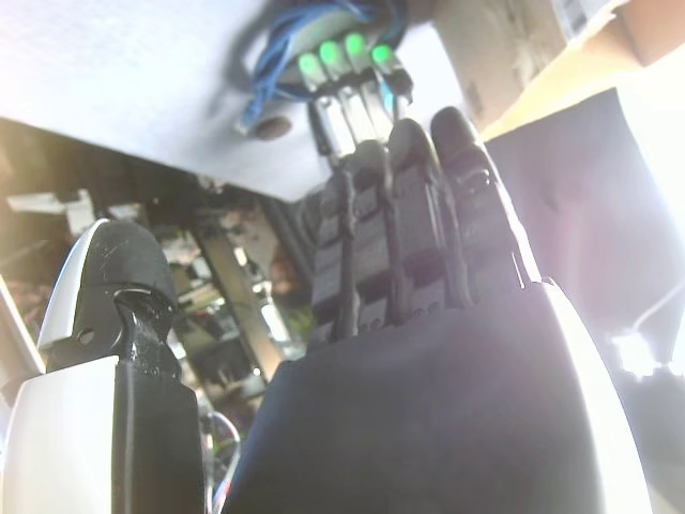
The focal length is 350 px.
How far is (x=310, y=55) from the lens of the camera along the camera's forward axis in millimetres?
304

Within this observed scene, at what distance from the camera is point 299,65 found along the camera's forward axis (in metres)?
0.311

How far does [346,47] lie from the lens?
301 millimetres

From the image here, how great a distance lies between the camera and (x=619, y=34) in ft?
1.037
